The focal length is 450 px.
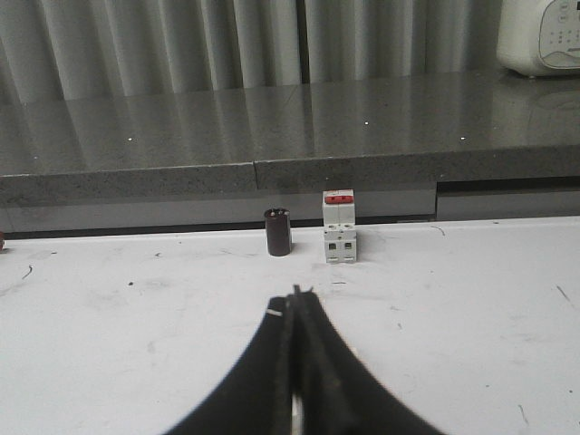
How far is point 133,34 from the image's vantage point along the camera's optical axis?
3.893ft

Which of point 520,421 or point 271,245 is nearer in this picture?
point 520,421

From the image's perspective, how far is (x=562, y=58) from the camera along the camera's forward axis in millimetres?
841

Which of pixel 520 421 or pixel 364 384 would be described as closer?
pixel 364 384

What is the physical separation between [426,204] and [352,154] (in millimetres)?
116

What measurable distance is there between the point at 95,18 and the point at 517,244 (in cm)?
118.1

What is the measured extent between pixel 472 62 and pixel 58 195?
99.8 centimetres

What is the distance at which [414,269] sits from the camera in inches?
18.83

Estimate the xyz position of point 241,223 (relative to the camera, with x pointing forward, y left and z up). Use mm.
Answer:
(618, 63, -23)

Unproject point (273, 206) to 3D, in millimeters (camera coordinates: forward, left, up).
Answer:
(598, 19, 1)

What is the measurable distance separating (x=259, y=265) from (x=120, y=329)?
0.16 metres

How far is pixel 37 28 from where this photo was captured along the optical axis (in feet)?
4.06

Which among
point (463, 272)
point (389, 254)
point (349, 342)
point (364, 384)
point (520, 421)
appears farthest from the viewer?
point (389, 254)

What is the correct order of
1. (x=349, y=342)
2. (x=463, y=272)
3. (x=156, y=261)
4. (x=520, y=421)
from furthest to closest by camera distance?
(x=156, y=261), (x=463, y=272), (x=349, y=342), (x=520, y=421)

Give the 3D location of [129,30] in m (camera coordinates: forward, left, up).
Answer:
(1.177, 0.413, 0.462)

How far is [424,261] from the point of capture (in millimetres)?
491

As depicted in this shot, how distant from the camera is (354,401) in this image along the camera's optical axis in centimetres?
6.8

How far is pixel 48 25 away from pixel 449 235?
45.76 inches

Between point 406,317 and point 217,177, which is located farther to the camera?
point 217,177

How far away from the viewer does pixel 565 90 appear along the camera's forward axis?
2.543 ft

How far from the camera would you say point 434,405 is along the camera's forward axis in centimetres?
31.9

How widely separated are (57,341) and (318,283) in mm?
259

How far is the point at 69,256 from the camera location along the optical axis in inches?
23.09
